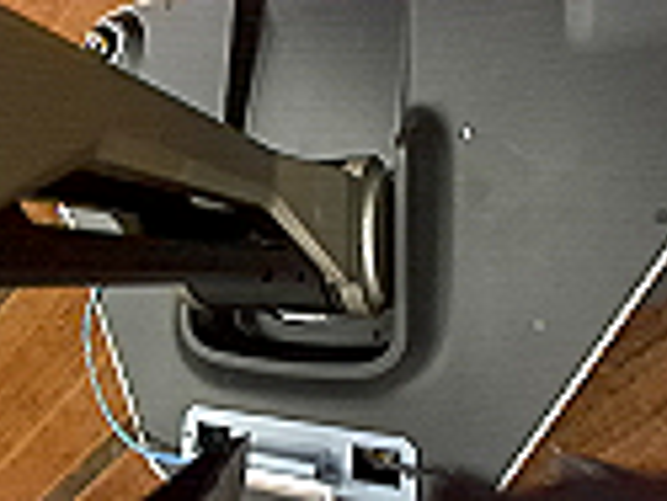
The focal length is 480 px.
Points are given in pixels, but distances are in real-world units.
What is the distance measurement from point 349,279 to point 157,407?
277 millimetres

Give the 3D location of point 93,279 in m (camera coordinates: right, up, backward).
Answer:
(-0.084, -0.010, -0.168)

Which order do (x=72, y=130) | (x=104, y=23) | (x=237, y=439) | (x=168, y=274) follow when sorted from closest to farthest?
(x=237, y=439), (x=72, y=130), (x=168, y=274), (x=104, y=23)

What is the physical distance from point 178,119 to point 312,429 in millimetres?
290

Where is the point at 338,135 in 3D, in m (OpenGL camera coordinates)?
(0.005, 0.111, -0.466)

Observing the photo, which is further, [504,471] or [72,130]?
[504,471]

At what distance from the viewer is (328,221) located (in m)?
0.300

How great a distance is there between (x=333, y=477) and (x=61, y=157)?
325 millimetres

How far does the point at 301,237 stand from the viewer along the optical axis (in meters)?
0.285

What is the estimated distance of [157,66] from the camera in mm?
537

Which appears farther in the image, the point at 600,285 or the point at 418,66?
the point at 418,66

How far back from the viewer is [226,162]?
22.4cm

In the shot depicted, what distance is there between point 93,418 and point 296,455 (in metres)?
0.635

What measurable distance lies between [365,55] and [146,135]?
35.0cm

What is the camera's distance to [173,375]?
46.8cm

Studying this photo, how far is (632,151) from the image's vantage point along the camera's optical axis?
1.150ft

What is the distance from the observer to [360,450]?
1.252ft

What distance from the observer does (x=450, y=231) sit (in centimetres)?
38.2

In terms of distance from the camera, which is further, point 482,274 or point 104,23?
point 104,23

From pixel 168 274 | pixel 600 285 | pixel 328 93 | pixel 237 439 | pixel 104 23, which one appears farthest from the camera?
pixel 104 23

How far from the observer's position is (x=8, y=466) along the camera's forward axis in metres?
0.975

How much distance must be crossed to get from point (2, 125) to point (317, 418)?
332mm

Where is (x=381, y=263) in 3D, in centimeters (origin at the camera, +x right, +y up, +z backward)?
(3.4, -1.0, -34.5)
